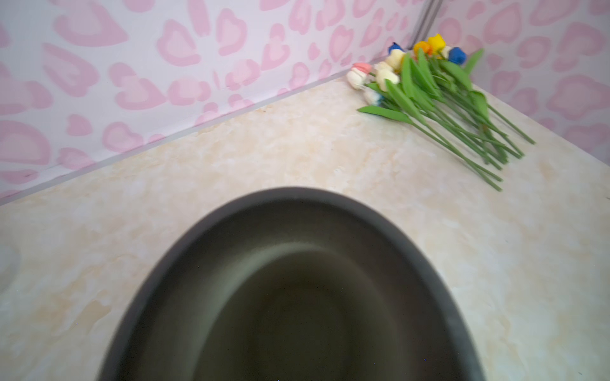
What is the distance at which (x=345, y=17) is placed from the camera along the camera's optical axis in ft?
1.531

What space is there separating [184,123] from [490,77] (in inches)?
29.45

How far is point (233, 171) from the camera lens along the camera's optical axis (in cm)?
36.5

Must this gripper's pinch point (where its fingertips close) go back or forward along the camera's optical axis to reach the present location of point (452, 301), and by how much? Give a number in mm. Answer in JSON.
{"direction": "back", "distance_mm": 37}

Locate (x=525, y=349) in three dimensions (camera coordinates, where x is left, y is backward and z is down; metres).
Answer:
(-0.268, -0.249, 0.175)

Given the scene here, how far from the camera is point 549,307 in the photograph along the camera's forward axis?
273 mm

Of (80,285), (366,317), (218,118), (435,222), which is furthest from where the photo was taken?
(218,118)

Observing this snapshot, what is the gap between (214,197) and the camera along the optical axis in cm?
33.8

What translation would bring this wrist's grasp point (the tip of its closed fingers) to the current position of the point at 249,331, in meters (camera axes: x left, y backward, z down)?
(0.021, -0.004, 0.010)

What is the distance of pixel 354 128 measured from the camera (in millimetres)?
434

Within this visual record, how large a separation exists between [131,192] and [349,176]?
13.98 inches

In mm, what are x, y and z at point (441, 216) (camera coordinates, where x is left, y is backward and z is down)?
(-228, -336, 38)

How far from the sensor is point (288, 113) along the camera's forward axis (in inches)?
17.61

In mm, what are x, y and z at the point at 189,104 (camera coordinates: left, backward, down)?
(205, -410, -153)

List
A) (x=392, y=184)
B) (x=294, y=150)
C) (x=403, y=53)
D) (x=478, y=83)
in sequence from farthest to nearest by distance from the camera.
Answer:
(x=478, y=83) > (x=403, y=53) > (x=294, y=150) > (x=392, y=184)

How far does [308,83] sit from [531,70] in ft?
1.665

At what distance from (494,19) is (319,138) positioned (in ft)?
1.687

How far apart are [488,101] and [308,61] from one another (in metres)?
0.430

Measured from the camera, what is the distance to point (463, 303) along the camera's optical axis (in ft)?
0.892

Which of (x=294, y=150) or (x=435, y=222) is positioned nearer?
(x=435, y=222)

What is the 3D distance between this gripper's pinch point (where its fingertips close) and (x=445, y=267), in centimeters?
29.3

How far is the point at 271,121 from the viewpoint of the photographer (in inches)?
17.05

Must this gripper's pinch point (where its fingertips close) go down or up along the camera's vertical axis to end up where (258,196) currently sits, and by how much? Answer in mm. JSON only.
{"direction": "up", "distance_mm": 49}

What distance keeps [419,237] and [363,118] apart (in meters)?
0.248

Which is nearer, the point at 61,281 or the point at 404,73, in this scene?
the point at 61,281

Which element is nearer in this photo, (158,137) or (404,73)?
(158,137)

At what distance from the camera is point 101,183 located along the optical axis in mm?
343
